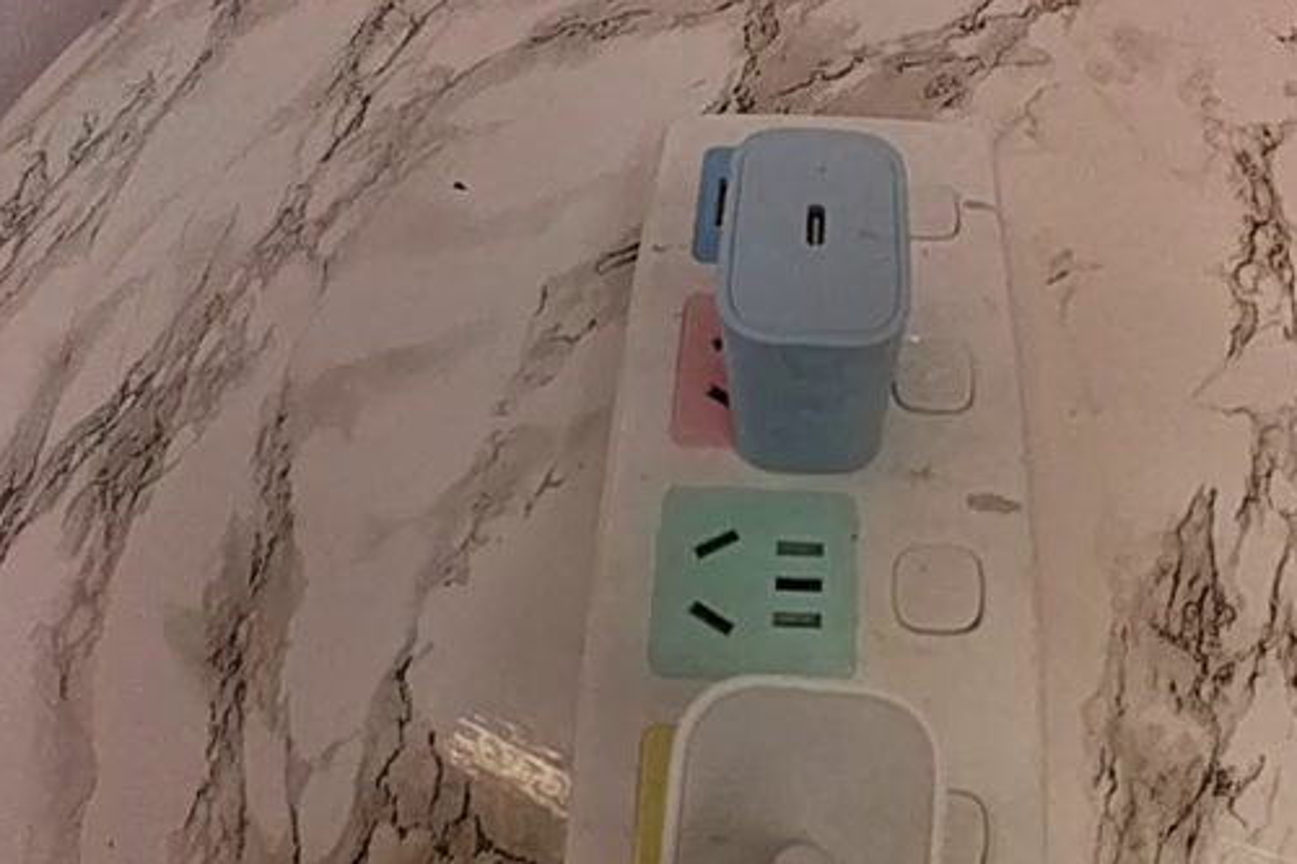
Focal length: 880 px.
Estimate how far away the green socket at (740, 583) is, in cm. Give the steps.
Real size ~ 3.4 cm
Endpoints: (655, 582), (855, 586)
Apparent size = sqrt((855 - 655)**2 + (586 - 582)**2) = 200 px
Distance = focal length * real size / apparent size = 880 * 3.4 / 200 = 15.0 cm
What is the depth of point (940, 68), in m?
0.240
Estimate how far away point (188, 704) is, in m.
0.167
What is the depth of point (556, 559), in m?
0.181
